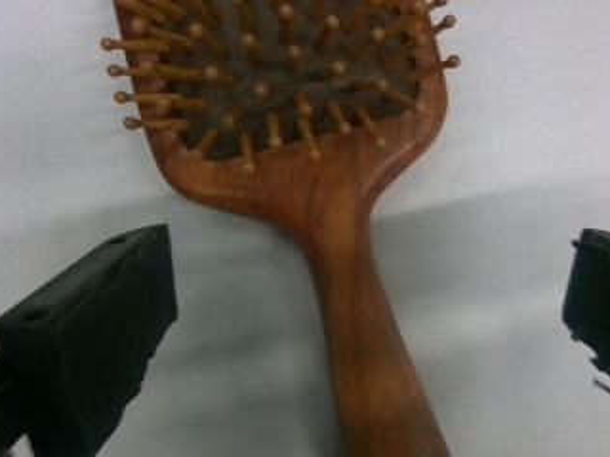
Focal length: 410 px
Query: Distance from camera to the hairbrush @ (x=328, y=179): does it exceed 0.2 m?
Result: Nope.
